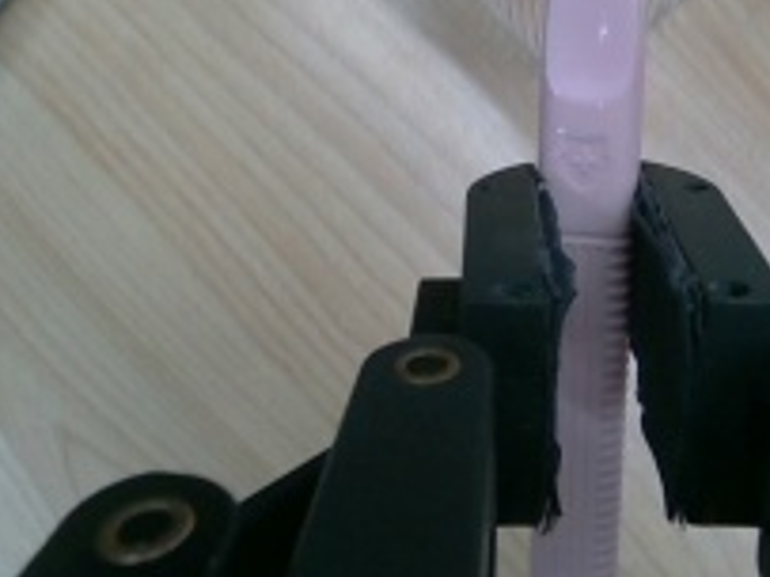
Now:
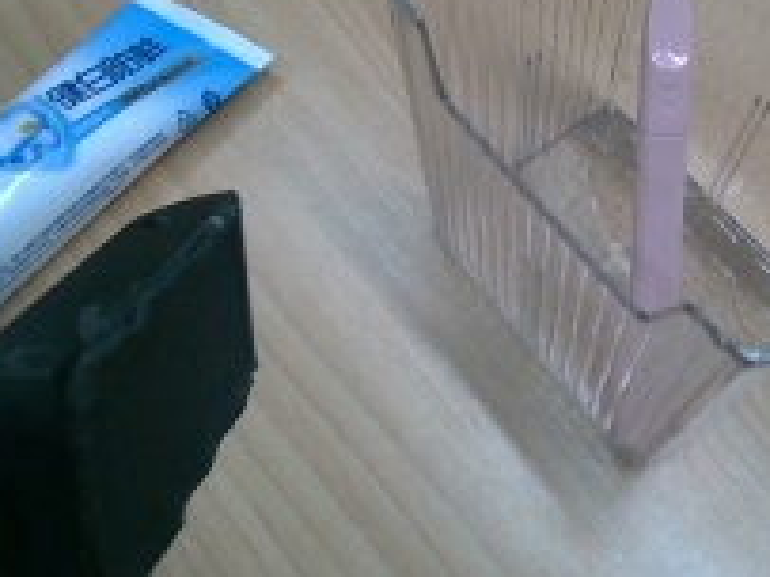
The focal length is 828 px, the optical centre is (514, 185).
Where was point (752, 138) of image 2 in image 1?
out of view
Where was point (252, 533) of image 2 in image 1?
[246, 158]
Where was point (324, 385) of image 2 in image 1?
[294, 40]
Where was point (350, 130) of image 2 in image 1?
out of view
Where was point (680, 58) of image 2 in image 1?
out of view
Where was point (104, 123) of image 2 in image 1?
out of view
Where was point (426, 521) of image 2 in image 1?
[391, 139]
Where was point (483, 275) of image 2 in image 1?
out of view
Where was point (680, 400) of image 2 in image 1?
out of view
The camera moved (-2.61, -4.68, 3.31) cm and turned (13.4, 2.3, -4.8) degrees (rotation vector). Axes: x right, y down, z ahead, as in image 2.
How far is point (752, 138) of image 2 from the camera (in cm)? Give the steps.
Match in image 1: out of view, so can't triangulate
Depth ≈ 23.8 cm
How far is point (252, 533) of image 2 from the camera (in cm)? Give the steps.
Match in image 1: (246, 158)
Lens distortion: small
Corrected for the turn = (246, 158) rotated by (-13.4, -2.3, 4.8) degrees = (199, 330)
Shift in y = 330 - 533 = -203 px
Pixels from centre = 330 - 185 = 145 px
Depth = (focal length * move down - pixels from centre * move ahead) / shift = (828 * (-4.68) - 145 * 3.31) / (-203) = (-3875.04 - 479.95) / (-203) = -4354.99 / (-203) = 21.5 cm
